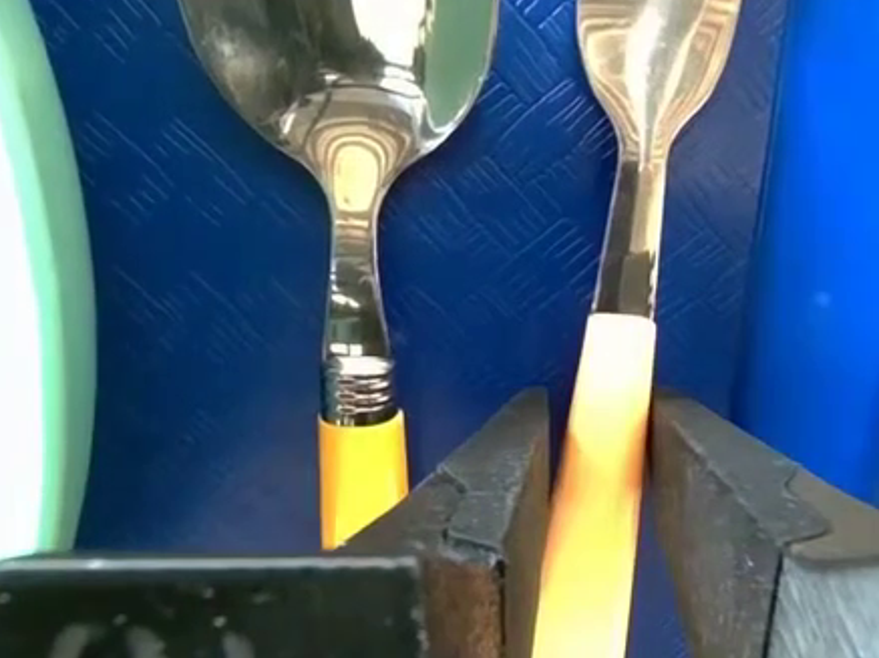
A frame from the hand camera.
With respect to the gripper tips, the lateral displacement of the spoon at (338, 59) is 3.7cm to the left.
